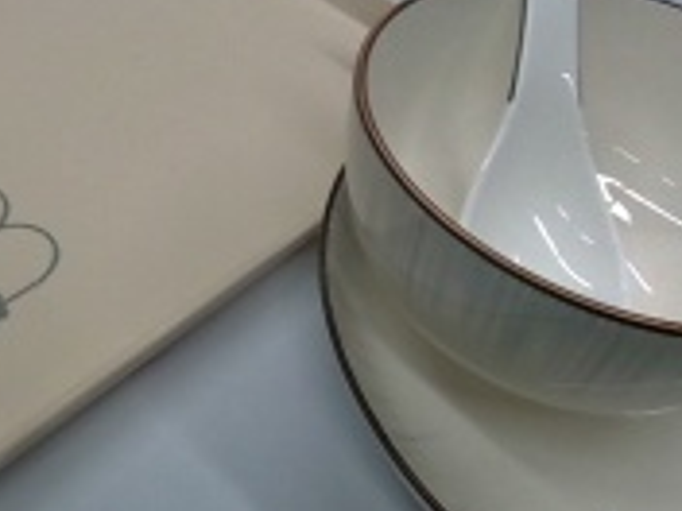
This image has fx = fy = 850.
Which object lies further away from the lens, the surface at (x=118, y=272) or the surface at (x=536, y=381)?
The surface at (x=118, y=272).
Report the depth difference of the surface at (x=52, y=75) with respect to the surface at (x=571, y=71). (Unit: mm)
About 50 mm.
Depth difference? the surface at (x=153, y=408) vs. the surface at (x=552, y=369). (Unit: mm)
About 34 mm.
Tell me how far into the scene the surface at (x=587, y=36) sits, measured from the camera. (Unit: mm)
About 227 mm.
